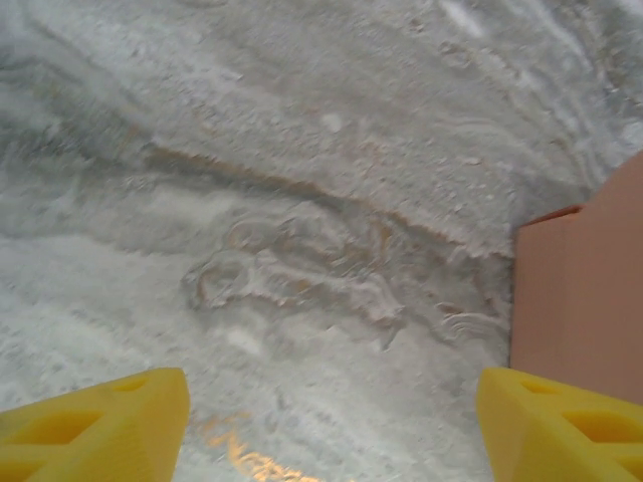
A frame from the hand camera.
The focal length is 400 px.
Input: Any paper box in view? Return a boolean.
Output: true
